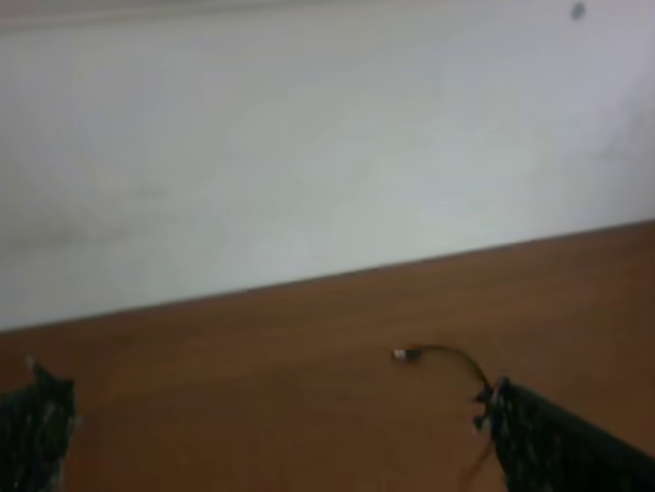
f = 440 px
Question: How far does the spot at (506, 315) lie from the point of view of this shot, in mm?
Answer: 602 mm

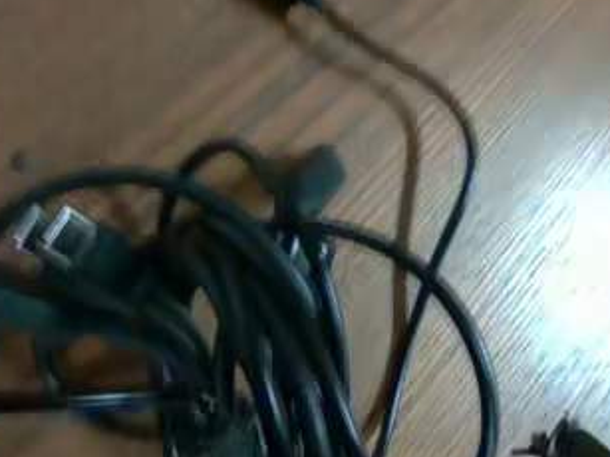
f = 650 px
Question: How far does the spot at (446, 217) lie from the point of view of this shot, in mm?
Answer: 197 mm

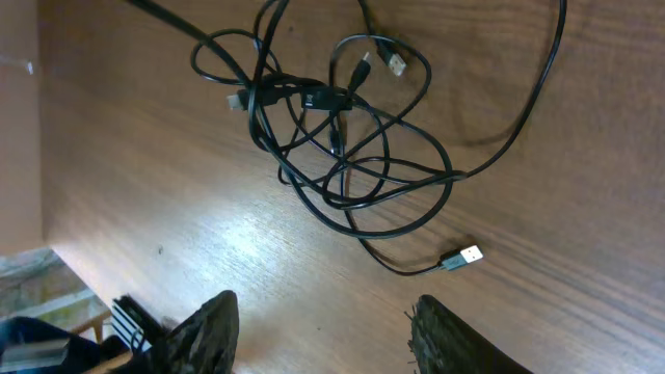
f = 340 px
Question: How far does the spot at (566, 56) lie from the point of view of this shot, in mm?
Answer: 218 mm

